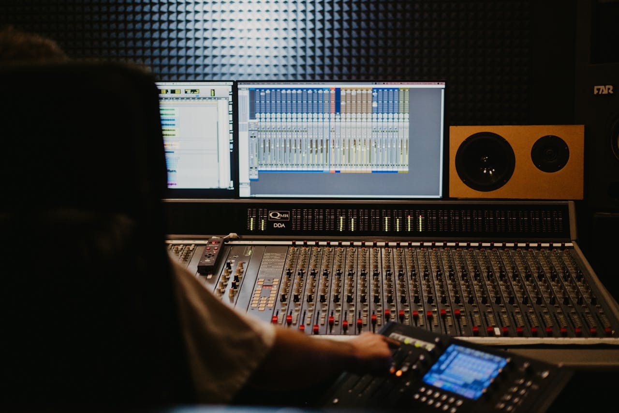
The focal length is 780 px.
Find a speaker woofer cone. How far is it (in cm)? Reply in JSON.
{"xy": [484, 161], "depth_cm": 220.5}
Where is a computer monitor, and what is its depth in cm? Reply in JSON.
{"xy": [341, 139], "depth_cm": 220.2}
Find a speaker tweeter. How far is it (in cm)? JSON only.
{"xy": [550, 153], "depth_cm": 217.1}
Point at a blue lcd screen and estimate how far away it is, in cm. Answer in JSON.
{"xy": [464, 371], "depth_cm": 151.6}
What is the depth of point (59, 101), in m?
1.147
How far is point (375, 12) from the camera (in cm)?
276.2
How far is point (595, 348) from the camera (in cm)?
170.2
